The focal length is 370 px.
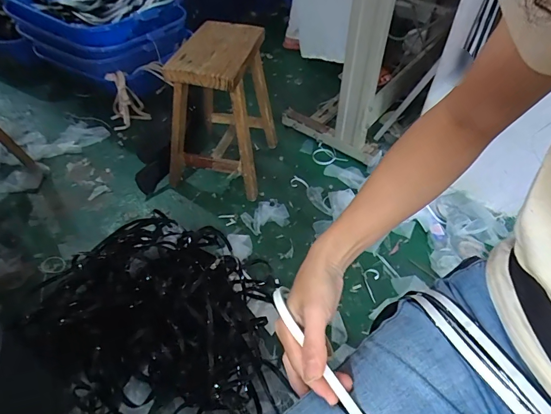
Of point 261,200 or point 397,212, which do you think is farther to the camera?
point 261,200

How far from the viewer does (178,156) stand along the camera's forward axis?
120.4 centimetres

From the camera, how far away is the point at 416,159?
35.7 centimetres

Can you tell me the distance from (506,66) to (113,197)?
1.213 metres

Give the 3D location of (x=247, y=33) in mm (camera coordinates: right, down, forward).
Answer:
(-84, -520, 1102)

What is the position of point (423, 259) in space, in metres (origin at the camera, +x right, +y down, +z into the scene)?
(0.442, 0.157, 1.097)

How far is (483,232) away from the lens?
114.4 cm

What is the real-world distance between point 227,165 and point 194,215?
0.197 meters

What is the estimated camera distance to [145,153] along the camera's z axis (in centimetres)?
134.1

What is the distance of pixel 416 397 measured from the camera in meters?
0.296

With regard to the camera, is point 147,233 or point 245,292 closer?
point 245,292

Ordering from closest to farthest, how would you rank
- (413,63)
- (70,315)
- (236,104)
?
(70,315) → (236,104) → (413,63)

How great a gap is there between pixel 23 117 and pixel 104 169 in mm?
578

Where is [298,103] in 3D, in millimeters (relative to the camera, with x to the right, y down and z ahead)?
(104, -461, 1635)

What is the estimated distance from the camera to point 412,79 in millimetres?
1457

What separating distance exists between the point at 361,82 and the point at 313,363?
1005 millimetres

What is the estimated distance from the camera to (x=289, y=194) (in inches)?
49.94

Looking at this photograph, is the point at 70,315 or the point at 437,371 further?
the point at 70,315

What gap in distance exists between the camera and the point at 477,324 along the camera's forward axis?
0.326 m

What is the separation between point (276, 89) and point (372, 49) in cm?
63.9

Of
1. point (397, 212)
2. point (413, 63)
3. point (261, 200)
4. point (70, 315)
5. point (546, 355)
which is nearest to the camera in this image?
point (546, 355)

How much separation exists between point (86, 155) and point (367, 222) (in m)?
1.346
